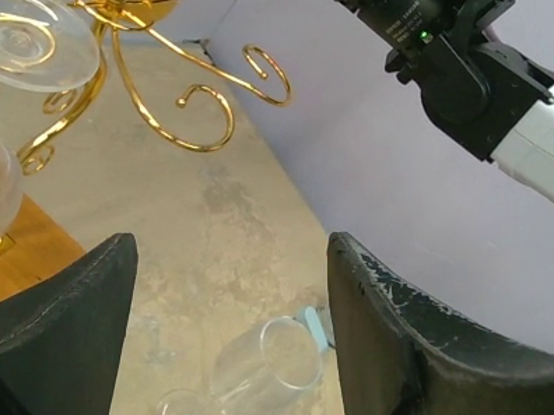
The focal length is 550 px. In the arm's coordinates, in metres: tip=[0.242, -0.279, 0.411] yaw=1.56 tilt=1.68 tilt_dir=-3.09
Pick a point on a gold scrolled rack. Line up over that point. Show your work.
Gold scrolled rack: pixel (112, 4)
Going straight down, the gripper lands: below the image
Offset right in the image ≈ -0.053 m
Offset up in the image ≈ 0.207 m
Image right, in the arm's axes = (cos(yaw), sin(yaw)) = (cos(1.56), sin(1.56)) = (0.011, 1.000)
Image up, in the arm's axes = (-sin(yaw), cos(yaw)) = (-1.000, 0.011)
Move = offset right × image right + offset up × image up = -0.053 × (0.011, 1.000) + 0.207 × (-1.000, 0.011) = (-0.208, -0.051) m
Target = tip + move = (0.242, -0.279) + (-0.208, -0.051) = (0.034, -0.330) m
Length of the move = √((-0.208)² + (-0.051)²) = 0.214 m
Lined up before the move (within 0.02 m)? 0.214 ≥ 0.02, so no
